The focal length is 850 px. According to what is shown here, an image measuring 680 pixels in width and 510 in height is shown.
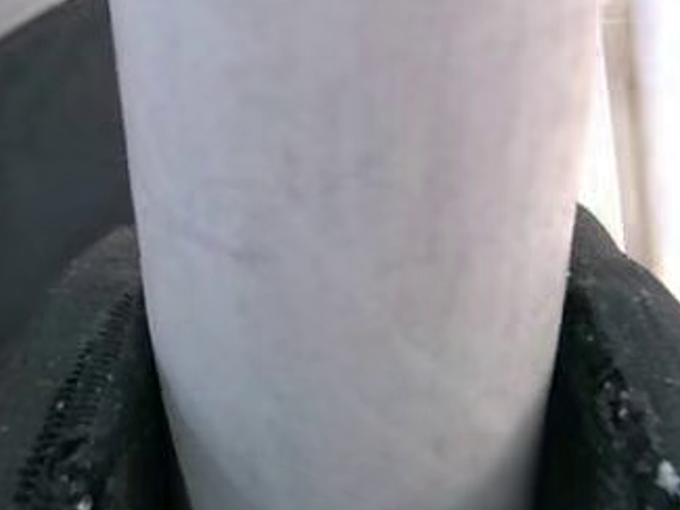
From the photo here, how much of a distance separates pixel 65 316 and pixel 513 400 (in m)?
0.037

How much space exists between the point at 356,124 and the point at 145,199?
1.8cm

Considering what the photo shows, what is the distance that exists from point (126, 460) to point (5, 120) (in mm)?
396

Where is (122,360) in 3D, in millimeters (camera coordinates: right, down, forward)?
(-17, 8, 67)

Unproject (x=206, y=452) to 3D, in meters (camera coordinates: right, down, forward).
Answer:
(-0.011, 0.016, 0.070)

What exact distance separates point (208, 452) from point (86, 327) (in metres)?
0.014

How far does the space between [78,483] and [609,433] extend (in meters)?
0.039

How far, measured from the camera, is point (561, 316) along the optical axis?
0.230 ft

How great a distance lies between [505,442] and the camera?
69mm

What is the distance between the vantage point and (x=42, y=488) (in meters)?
0.060

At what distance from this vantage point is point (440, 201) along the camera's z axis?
5.6cm

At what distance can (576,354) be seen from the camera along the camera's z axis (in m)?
0.071

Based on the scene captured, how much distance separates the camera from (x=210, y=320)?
6.2 cm

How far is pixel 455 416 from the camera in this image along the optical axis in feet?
0.211

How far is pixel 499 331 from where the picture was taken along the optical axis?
0.206 feet

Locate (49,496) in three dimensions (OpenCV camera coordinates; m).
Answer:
(-0.020, 0.017, 0.059)

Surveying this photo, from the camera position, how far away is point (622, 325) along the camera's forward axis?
0.069m
